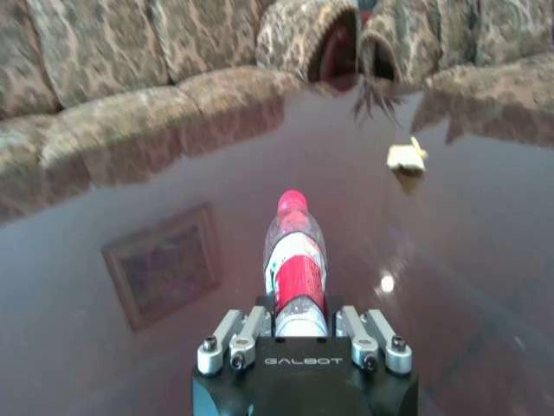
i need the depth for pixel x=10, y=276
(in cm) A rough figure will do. 40 cm.
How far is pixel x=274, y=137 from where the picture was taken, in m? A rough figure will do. 0.68 m.
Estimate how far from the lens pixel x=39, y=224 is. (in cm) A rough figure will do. 49 cm.
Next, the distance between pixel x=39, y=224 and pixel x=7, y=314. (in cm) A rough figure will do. 19 cm.
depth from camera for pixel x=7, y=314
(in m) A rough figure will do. 0.34 m.
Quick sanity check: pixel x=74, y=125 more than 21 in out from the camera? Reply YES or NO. YES.
